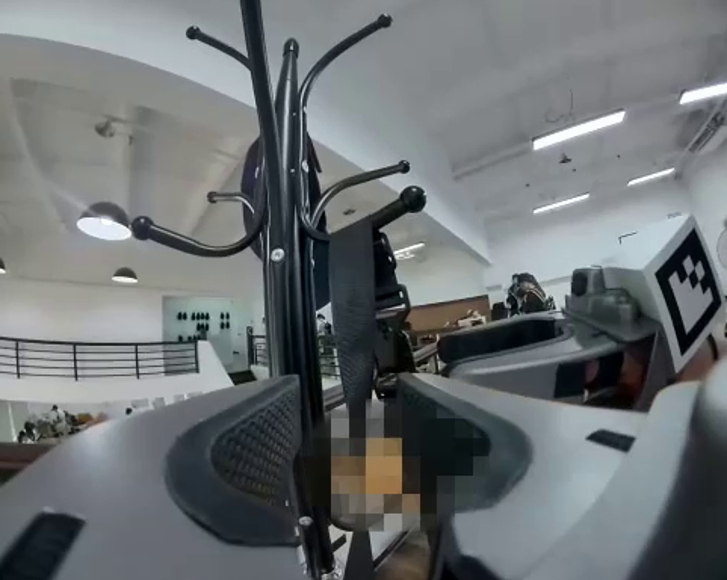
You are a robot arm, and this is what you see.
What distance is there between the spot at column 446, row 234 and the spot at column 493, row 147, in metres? Roughly 1.741 metres.
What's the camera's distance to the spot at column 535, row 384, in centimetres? Roughly 10.3 centimetres.
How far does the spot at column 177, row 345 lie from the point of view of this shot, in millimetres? Roughly 4190 millimetres.
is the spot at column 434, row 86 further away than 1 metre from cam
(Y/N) Y.
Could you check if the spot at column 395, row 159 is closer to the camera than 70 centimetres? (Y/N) N.
